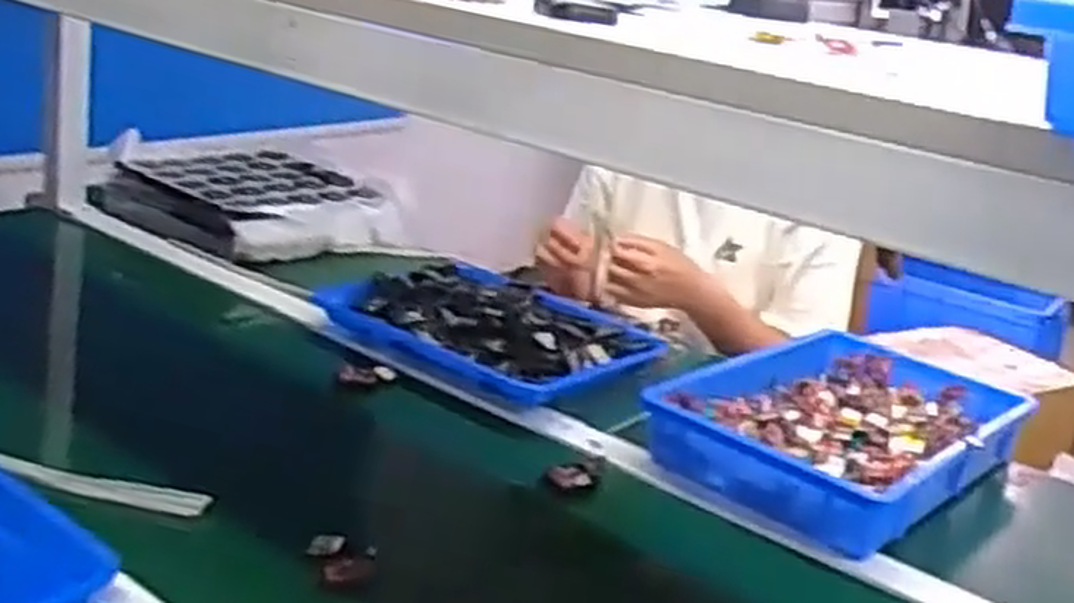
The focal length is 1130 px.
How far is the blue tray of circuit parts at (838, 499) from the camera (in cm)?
106.0
